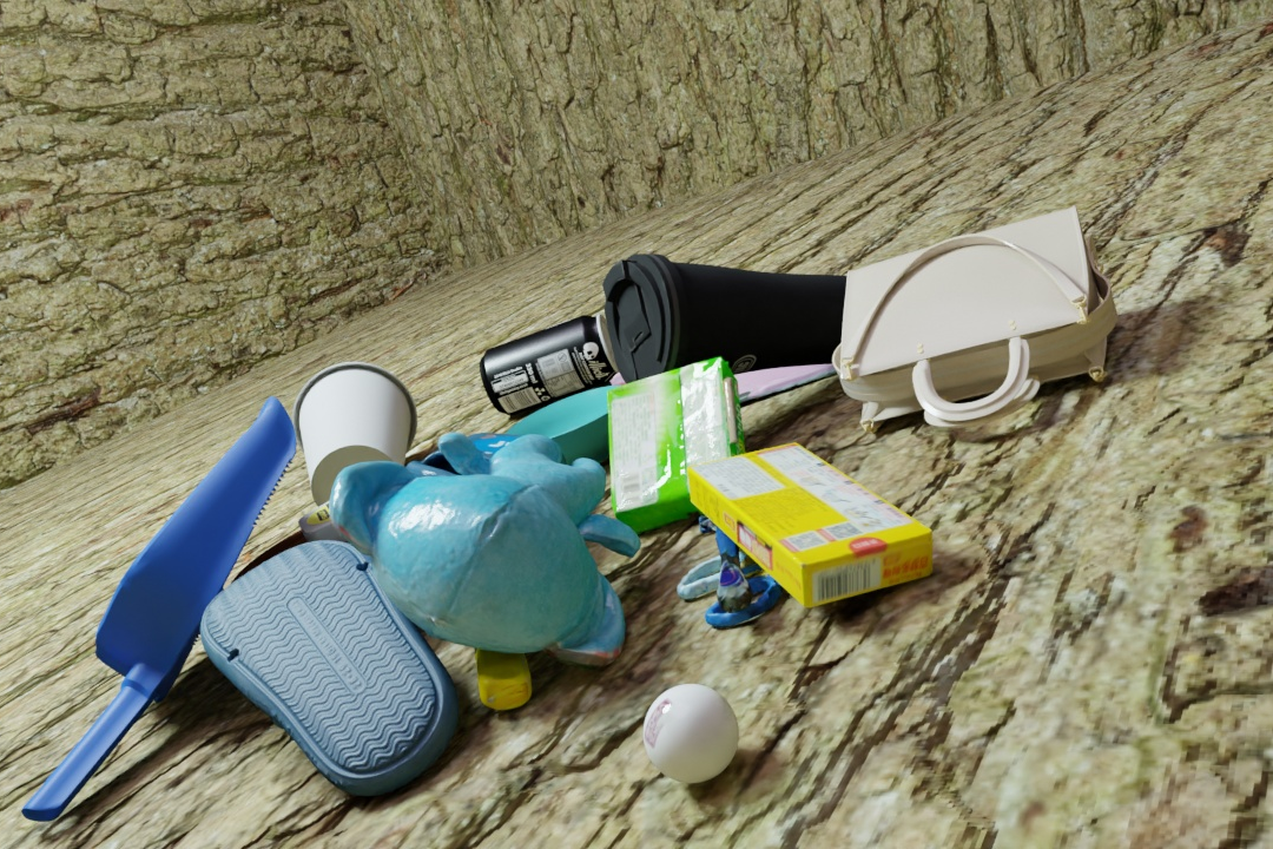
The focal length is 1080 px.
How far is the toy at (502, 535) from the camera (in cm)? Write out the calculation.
Opposite edges: (344, 535), (637, 535)
True size across the line of sight ≈ 17.2 cm
Size in pixels = 637 − 344 = 293 px
Depth = focal length × true size ÷ size in pixels = 1080 × 17.2 ÷ 293 = 63.4 cm
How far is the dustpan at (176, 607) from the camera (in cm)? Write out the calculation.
Opposite edges: (269, 398), (47, 821)
True size across the line of sight ≈ 31.9 cm
Size in pixels = √((269 − 47)² + (821 − 398)²) = 478 px
Depth = focal length × true size ÷ size in pixels = 1080 × 31.9 ÷ 478 = 72.1 cm
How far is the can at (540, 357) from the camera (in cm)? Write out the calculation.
Opposite edges: (484, 387), (607, 345)
True size across the line of sight ≈ 14.6 cm
Size in pixels = √((607 − 484)² + (387 − 345)²) = 130 px
Depth = focal length × true size ÷ size in pixels = 1080 × 14.6 ÷ 130 = 121.3 cm
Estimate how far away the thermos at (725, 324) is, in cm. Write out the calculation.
Opposite edges: (605, 318), (842, 318)
True size across the line of sight ≈ 19.0 cm
Size in pixels = 842 − 605 = 237 px
Depth = focal length × true size ÷ size in pixels = 1080 × 19.0 ÷ 237 = 86.6 cm
